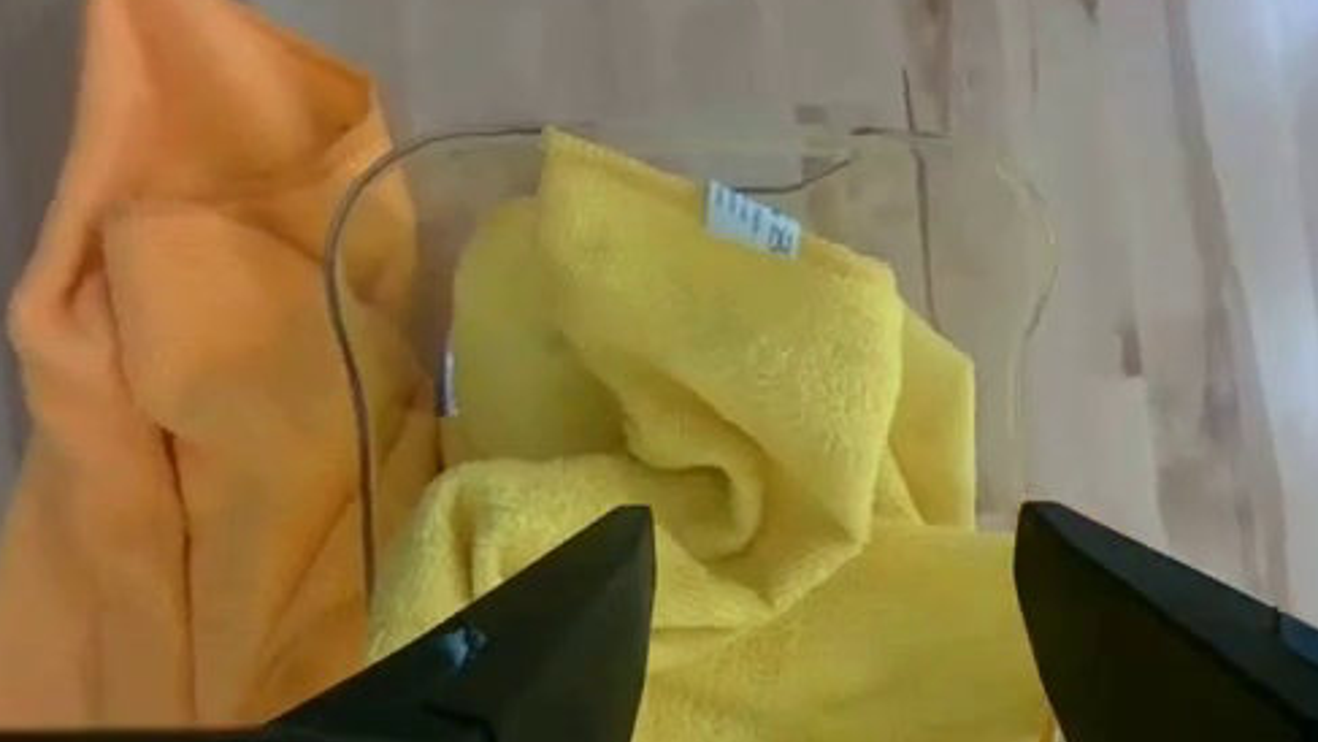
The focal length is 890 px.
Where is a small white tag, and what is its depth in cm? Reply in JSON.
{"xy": [745, 220], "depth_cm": 20.7}
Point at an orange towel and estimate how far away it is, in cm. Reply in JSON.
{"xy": [169, 613], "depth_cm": 24.5}
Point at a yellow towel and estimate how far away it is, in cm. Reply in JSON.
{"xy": [710, 380], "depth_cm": 20.2}
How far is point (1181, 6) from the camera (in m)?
0.361
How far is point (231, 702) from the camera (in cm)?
23.6
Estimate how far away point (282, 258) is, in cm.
25.1
